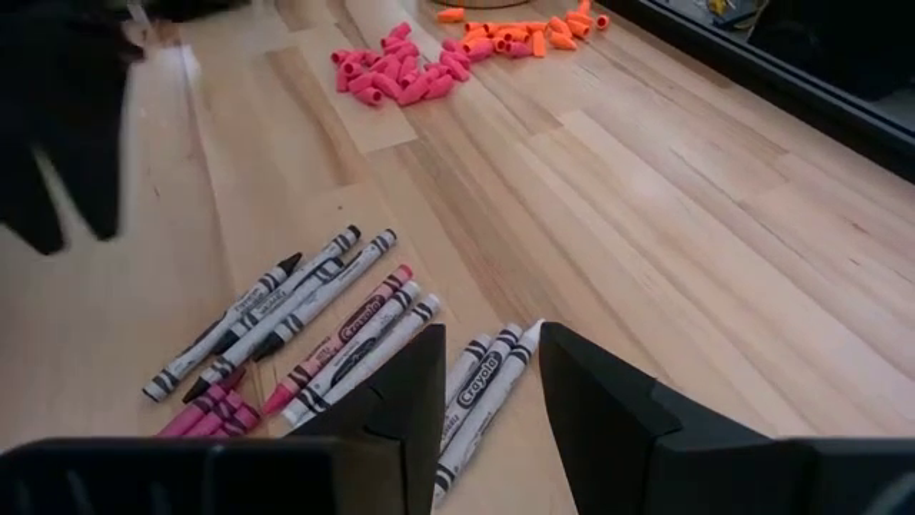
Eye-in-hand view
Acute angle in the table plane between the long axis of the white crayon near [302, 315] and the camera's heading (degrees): 32 deg
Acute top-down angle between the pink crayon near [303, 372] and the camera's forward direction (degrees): 34 deg
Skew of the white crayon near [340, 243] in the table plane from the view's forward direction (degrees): 34 deg
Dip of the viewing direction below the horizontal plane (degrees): 49 deg
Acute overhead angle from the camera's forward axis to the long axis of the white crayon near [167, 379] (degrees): 27 deg
